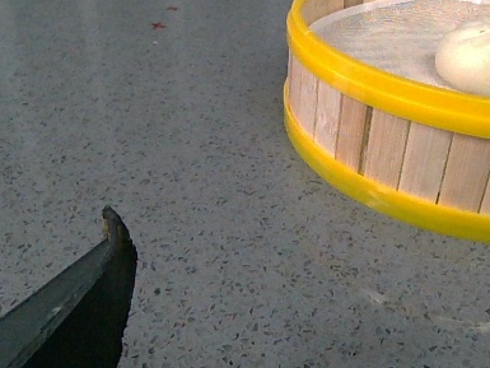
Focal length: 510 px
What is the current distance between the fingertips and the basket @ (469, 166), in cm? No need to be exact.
12 cm
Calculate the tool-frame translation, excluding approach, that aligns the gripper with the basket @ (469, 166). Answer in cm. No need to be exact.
6 cm to the right, 4 cm down
